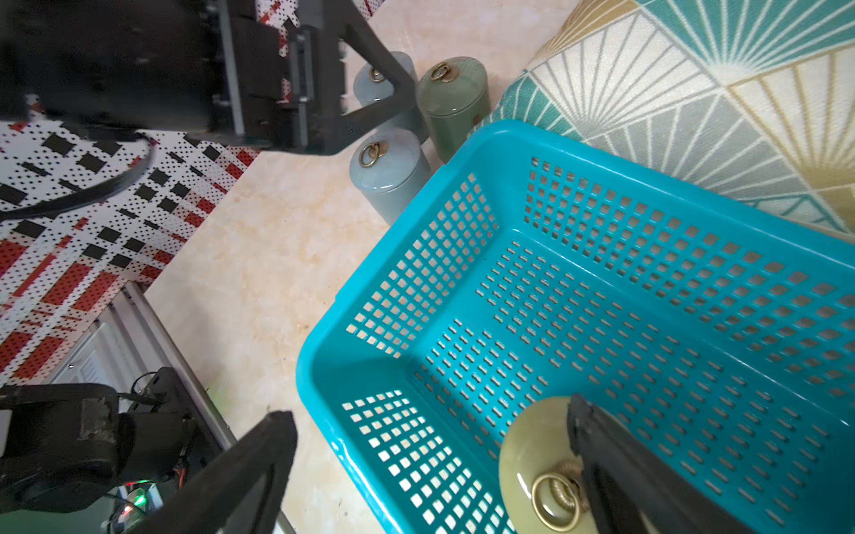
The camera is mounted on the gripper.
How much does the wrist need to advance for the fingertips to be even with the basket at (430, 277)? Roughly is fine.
That'd be 0.18 metres.

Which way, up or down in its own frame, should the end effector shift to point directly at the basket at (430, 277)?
Move the gripper down.

